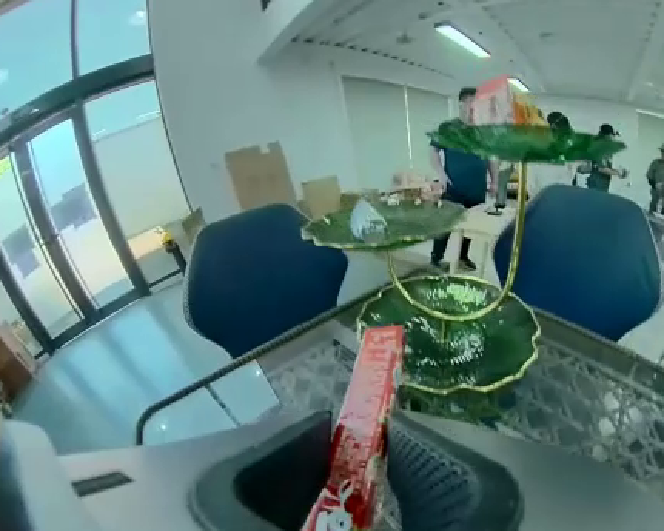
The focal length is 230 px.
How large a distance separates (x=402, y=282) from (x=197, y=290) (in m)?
0.491

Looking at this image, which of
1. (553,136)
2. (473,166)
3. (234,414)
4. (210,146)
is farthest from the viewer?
(210,146)

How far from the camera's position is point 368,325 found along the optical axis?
1.048 ft

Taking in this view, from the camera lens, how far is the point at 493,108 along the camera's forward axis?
0.144 meters

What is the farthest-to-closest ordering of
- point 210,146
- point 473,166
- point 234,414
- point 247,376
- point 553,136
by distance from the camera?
point 210,146, point 473,166, point 247,376, point 234,414, point 553,136

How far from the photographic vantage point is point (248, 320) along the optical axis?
63.0 cm

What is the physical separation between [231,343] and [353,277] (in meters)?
1.506

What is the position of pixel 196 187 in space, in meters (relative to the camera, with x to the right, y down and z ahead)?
(-1.619, -0.964, 2.626)

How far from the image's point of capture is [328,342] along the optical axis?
362mm

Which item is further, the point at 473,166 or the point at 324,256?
the point at 473,166

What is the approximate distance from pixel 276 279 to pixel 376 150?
3.938 m

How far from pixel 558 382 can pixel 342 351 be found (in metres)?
0.310

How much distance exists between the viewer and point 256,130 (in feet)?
9.165

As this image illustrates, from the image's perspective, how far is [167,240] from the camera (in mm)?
2474

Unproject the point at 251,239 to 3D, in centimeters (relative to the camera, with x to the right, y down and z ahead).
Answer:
(-22.0, -7.4, 63.8)

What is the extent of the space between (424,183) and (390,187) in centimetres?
96.0

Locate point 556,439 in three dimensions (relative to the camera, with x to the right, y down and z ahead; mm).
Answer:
(235, 177, 135)

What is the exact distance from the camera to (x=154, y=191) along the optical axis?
8.242 feet

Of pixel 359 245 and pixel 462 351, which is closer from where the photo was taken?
pixel 359 245

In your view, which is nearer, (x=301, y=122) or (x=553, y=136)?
(x=553, y=136)

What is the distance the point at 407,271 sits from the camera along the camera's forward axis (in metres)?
1.965

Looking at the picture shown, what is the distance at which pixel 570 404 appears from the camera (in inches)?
6.27

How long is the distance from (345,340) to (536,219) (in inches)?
22.75
